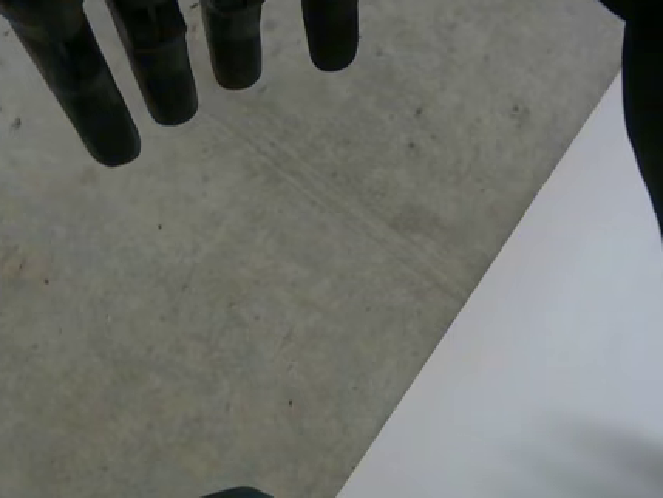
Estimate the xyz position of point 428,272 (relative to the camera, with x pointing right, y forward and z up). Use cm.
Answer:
(11.0, 68.0, -2.8)

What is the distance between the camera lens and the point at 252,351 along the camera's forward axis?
642 mm

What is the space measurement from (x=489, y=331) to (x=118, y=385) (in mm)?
376

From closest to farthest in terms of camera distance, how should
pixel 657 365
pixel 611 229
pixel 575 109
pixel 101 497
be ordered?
1. pixel 657 365
2. pixel 611 229
3. pixel 101 497
4. pixel 575 109

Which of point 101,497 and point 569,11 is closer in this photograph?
point 101,497

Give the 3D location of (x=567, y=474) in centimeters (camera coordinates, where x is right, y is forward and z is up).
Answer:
(13.3, 32.8, -12.7)

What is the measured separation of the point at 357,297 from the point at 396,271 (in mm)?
53

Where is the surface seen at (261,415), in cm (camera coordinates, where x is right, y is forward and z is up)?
(-7.4, 63.8, -17.7)

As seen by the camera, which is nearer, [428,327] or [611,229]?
[611,229]

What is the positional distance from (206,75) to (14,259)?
0.271 metres

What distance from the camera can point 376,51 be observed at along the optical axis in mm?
690

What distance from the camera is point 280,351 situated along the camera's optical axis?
0.647 meters

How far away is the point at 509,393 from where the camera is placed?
0.448 m

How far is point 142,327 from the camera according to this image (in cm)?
62.6

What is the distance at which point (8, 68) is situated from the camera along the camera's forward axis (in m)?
0.625

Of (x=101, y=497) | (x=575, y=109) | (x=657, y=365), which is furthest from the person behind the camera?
(x=575, y=109)

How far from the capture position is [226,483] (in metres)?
0.627

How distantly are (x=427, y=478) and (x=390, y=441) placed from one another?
132mm

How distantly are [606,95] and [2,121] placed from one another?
664 mm

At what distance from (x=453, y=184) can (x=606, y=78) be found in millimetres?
238

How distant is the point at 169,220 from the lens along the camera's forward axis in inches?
25.17

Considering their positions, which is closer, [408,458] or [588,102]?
[408,458]

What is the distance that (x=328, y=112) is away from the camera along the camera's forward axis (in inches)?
26.62
